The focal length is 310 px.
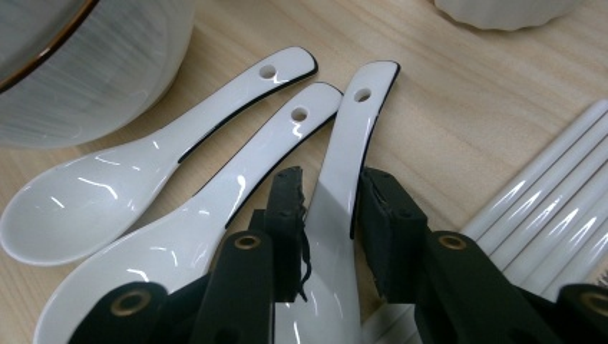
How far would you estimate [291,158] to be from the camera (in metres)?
0.12

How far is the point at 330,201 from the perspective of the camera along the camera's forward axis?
0.09 meters

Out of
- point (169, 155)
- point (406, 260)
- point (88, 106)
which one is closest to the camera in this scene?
point (406, 260)

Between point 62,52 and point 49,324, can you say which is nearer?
point 62,52

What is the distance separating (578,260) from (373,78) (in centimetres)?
8.7

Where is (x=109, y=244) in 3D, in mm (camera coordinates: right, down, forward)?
(-72, 27, 116)

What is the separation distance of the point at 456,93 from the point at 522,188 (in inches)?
1.57

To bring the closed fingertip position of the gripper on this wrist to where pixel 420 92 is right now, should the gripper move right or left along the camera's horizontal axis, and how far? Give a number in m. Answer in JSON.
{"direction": "right", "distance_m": 0.036}

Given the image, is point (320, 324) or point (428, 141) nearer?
point (320, 324)

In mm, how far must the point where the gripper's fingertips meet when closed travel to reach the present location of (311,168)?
12

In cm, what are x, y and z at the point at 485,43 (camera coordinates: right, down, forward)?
(6.9, -4.8, 11.7)

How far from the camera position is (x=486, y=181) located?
0.10m

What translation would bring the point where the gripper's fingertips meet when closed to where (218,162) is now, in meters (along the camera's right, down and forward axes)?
(-0.043, -0.010, 0.014)

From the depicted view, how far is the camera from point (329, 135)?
0.12m

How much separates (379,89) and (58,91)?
101 millimetres

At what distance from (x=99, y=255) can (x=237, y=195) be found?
2.19 inches

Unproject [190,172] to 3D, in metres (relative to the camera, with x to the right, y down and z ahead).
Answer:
(-0.046, 0.001, 0.128)

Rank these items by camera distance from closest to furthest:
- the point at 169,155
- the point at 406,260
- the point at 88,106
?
the point at 406,260, the point at 88,106, the point at 169,155

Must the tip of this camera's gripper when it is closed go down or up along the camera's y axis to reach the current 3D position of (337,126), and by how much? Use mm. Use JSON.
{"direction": "up", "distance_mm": 23}

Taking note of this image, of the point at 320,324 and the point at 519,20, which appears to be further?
the point at 519,20

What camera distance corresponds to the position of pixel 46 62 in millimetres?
77

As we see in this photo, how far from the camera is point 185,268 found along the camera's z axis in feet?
0.36

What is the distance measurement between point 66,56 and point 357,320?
0.362 ft

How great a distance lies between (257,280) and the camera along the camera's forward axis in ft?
0.19

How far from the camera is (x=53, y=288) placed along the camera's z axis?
0.429ft

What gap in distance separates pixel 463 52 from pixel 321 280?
99mm

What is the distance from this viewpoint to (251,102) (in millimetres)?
121
